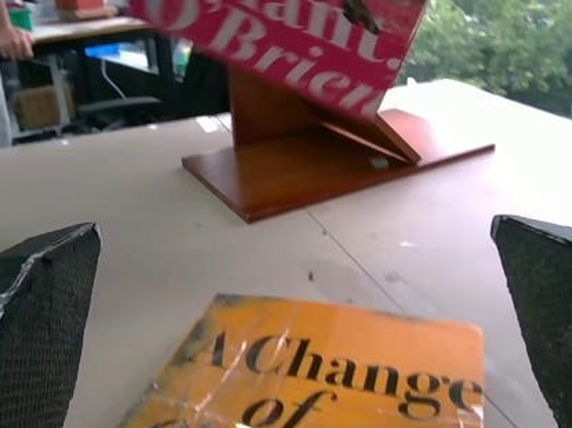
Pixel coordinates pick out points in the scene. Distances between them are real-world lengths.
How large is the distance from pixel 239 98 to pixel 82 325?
1.668 ft

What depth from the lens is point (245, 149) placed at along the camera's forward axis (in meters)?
0.577

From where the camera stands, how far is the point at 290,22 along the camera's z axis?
232mm

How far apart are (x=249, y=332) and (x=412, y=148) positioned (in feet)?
1.178

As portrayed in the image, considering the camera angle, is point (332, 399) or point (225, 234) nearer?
point (332, 399)

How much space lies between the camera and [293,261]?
39.4cm

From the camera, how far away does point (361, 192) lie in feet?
1.615

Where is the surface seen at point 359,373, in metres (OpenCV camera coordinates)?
(0.029, 0.063, 0.223)

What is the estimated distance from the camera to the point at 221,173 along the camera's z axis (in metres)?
0.529

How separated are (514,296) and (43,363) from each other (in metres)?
0.078

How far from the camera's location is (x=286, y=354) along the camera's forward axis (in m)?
0.240

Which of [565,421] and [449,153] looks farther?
[449,153]

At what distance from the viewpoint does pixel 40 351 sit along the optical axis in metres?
0.073

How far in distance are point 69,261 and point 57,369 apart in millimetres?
16

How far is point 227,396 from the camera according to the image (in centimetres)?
22.5

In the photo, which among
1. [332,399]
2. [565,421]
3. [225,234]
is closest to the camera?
[565,421]

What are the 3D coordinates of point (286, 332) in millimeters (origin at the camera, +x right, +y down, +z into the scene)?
(0, 54, 254)

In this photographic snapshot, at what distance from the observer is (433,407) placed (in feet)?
0.664

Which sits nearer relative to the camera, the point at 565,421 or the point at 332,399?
the point at 565,421

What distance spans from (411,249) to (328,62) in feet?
0.565

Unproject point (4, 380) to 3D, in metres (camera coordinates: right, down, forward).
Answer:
(-0.033, 0.020, 0.063)

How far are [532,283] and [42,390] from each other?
77 millimetres

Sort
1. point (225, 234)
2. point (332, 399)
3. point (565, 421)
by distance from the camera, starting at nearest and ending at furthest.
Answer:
point (565, 421) < point (332, 399) < point (225, 234)
